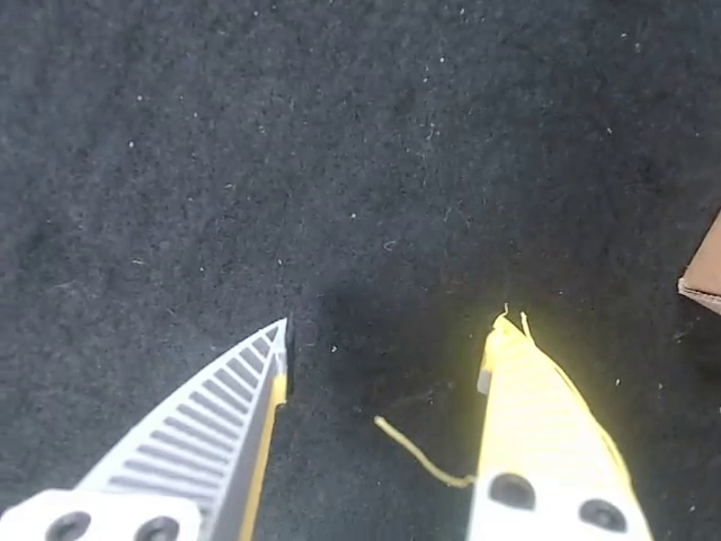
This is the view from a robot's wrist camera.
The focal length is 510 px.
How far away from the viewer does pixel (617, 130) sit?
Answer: 14.5cm
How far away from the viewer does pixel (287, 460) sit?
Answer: 15.0cm
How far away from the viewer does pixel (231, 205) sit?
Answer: 14.1cm
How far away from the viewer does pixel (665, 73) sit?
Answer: 14.4cm
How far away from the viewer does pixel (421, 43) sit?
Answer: 14.0cm
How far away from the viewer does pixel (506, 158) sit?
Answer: 14.4cm
